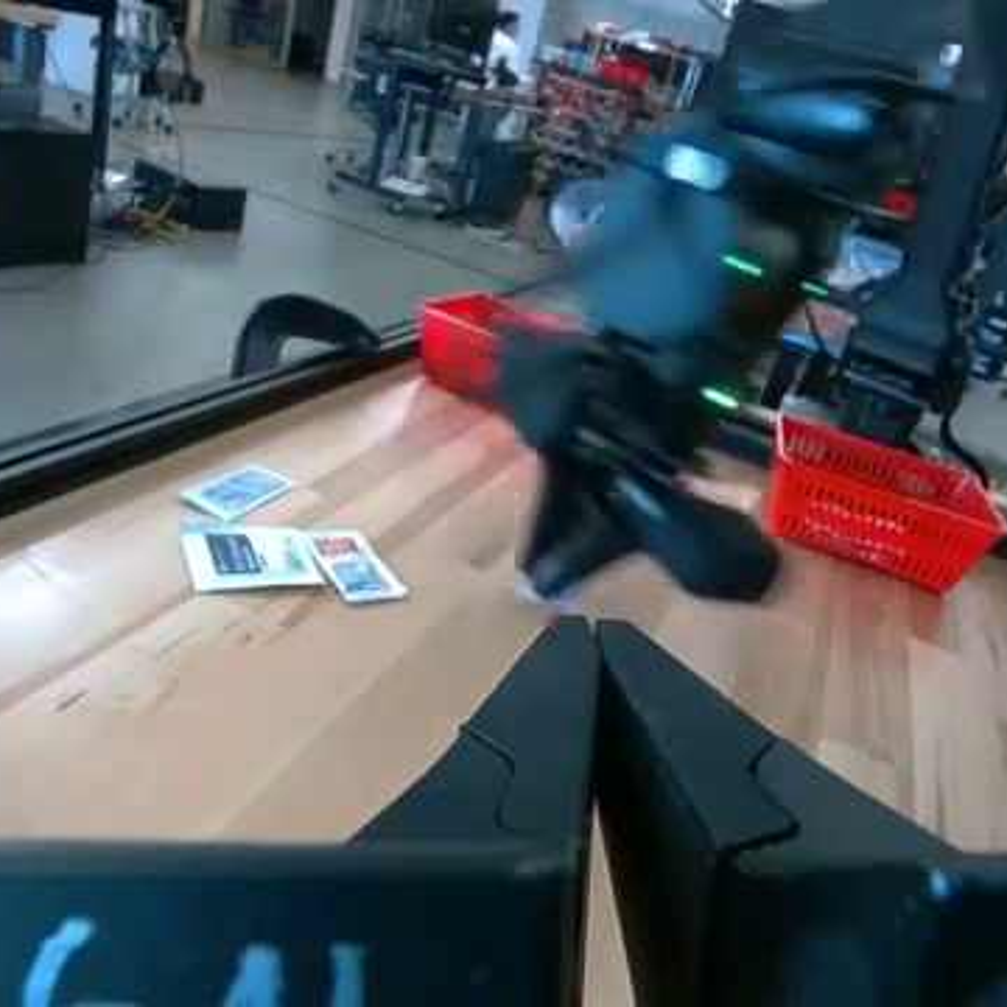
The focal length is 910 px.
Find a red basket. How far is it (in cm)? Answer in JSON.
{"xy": [885, 507], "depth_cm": 57.2}
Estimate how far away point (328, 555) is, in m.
0.44
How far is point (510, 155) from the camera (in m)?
3.87
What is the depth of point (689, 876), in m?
0.07
